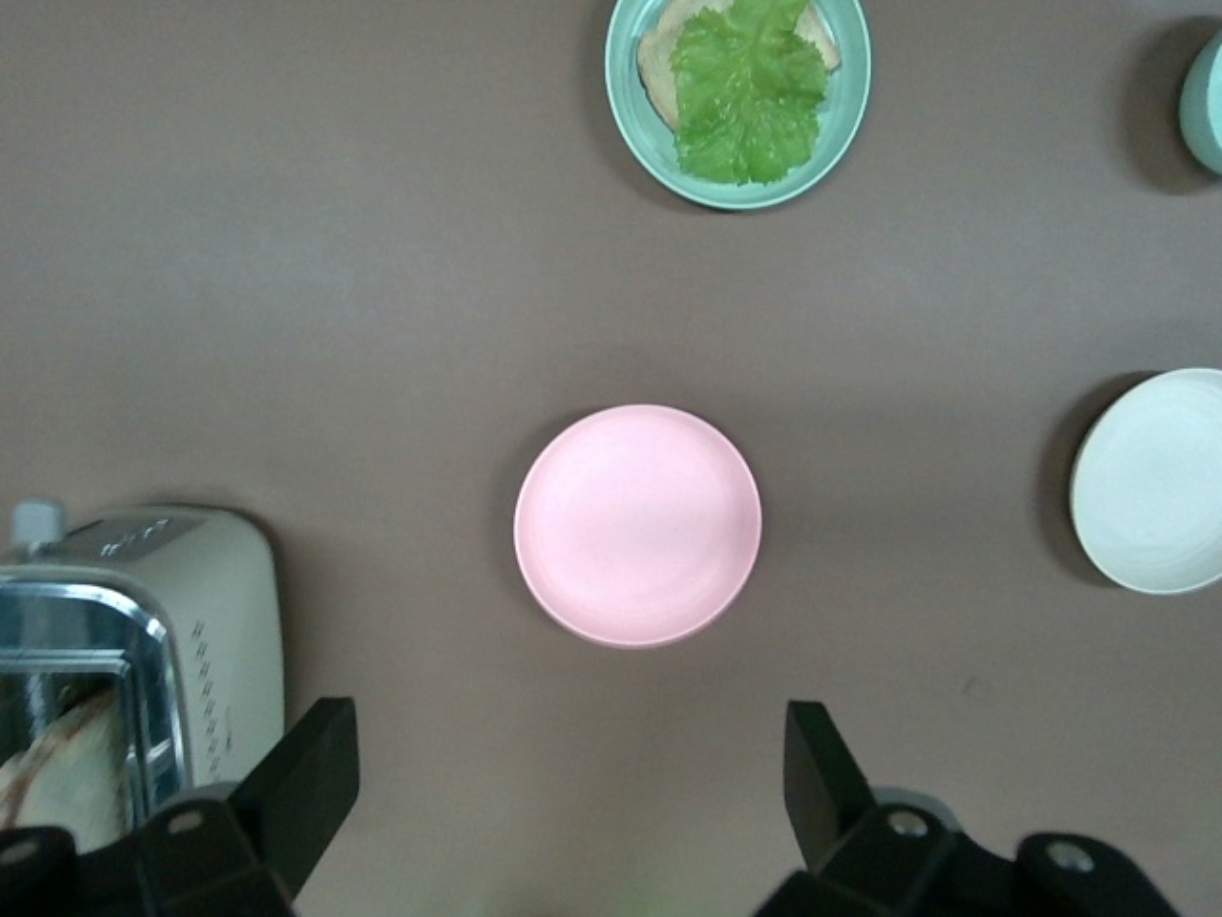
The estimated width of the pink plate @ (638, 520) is eight inches.
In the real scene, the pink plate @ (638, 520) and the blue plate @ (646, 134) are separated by twelve inches, point to point.
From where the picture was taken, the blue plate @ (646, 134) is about twenty-two inches away.
